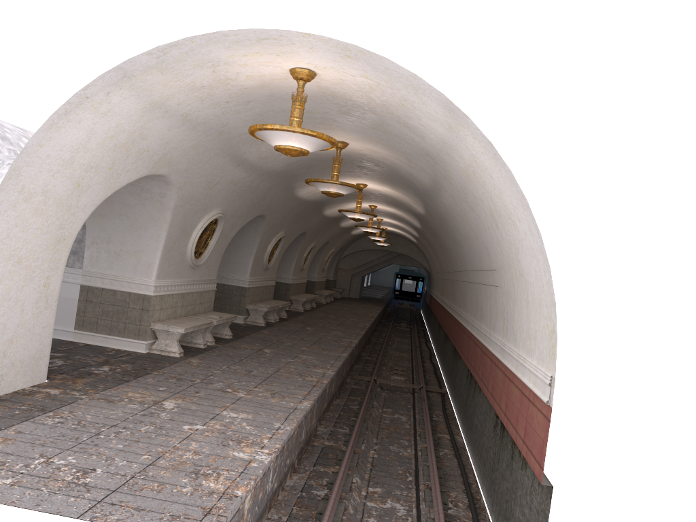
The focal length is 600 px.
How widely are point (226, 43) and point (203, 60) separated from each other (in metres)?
0.46

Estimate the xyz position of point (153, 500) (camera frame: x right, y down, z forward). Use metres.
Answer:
(-1.45, 1.79, 4.50)

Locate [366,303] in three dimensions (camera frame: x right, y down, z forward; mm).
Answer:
(982, 2317, 32873)

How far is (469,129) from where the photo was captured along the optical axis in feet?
18.6

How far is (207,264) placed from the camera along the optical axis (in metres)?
12.6

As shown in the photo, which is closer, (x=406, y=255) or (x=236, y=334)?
(x=236, y=334)

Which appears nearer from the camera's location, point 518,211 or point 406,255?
point 518,211

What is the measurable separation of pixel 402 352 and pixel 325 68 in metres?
18.2

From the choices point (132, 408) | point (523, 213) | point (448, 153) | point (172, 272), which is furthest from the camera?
point (172, 272)

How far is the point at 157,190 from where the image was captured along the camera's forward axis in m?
9.45

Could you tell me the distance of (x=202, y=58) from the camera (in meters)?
6.18

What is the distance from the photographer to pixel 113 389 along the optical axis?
7.52 meters

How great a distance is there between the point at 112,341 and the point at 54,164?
4581mm

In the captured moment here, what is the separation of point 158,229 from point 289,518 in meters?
5.29

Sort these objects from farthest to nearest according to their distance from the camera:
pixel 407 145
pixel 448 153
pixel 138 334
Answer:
pixel 138 334
pixel 407 145
pixel 448 153

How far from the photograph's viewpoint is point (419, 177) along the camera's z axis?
10676mm

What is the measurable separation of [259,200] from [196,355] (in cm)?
410

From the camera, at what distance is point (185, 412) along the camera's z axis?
6949 millimetres

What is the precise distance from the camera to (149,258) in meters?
10.2

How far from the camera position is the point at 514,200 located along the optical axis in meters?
5.76

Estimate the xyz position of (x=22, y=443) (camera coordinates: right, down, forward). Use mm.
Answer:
(-2843, 1595, 5268)

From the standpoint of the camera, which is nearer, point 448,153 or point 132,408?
point 132,408

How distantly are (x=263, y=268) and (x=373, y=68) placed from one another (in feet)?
39.5
